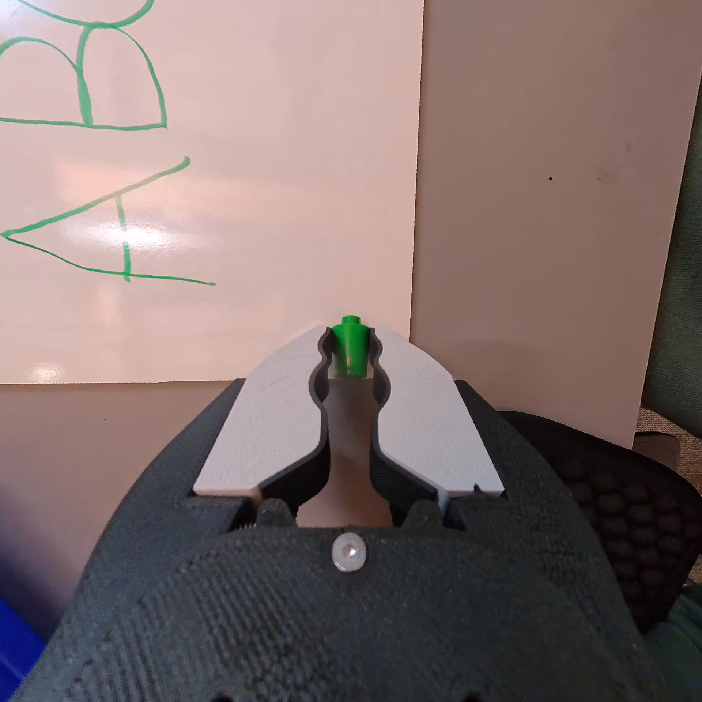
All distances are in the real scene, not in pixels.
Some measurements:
As the crow flies, point (x=425, y=504) to point (x=253, y=509) is 0.036 m.
Looking through the camera, point (x=425, y=504) is about 0.060 m away.
The distance from the camera to point (x=414, y=339) is 0.156 m.
Weighing point (x=253, y=509) against point (x=56, y=579) for camera distance, the nearer is point (x=253, y=509).
Of point (x=656, y=550) and point (x=471, y=506), the more remote from the camera is point (x=656, y=550).
A straight line from point (x=56, y=579) to point (x=414, y=339) would be 0.221 m long.
Point (x=471, y=506) and point (x=135, y=579) are 0.063 m apart.
Point (x=135, y=579) sits 0.049 m from the camera.
